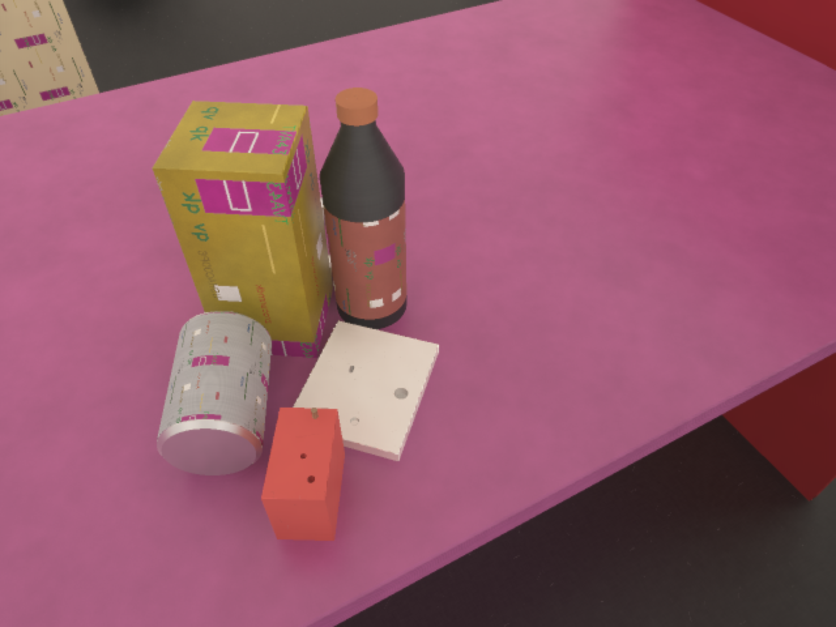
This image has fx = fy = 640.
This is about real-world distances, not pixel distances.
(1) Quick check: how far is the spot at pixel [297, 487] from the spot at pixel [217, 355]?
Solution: 12.5 centimetres
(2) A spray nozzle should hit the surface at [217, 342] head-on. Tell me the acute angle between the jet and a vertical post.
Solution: 8°
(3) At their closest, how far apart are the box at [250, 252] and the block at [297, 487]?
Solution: 9.5 centimetres
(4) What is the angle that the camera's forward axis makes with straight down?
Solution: 42°
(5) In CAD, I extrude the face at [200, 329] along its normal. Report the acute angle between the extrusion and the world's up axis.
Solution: 16°
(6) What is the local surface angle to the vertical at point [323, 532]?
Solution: 0°
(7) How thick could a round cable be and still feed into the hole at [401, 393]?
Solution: 1.2 centimetres
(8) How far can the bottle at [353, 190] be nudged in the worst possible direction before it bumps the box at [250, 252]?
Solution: 0.7 centimetres
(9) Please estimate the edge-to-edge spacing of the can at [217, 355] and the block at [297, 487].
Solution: 1.5 centimetres
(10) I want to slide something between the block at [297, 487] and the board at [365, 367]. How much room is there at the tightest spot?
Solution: 0.6 centimetres
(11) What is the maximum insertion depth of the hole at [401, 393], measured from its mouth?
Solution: 0.8 centimetres
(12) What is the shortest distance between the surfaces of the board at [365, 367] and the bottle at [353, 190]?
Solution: 0.5 centimetres
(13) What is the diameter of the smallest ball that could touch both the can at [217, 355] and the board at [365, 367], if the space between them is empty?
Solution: 1.8 centimetres
